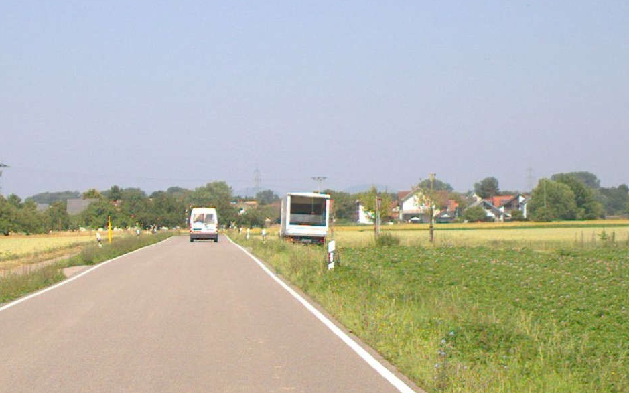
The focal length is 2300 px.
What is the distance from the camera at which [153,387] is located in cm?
2023

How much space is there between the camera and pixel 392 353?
25512 millimetres

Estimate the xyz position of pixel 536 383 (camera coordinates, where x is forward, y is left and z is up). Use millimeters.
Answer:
(18410, -1769, -1491)

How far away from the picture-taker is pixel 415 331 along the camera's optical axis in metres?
27.3

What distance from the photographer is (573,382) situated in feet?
57.9

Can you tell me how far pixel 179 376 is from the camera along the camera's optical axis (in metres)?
21.5

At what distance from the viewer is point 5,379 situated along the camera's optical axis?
22.2 metres

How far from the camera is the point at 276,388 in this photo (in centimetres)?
2019

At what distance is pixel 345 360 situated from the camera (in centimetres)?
2437

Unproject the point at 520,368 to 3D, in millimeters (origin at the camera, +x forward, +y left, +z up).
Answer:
(19623, -1757, -1457)

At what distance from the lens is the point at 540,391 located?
1837 centimetres

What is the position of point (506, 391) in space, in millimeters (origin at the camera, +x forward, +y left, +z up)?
(18570, -1543, -1562)
